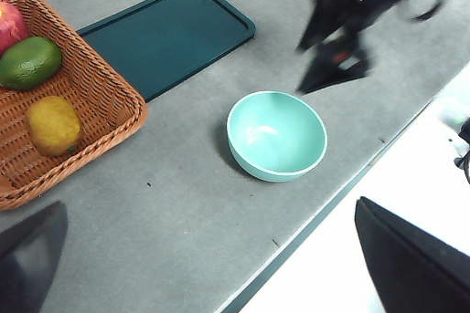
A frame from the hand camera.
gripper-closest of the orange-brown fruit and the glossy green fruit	the orange-brown fruit
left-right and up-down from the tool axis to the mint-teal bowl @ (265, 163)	right: 0.07 meters, down: 0.18 meters
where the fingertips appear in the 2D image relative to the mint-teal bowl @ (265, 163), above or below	below
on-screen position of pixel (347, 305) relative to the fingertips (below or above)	below
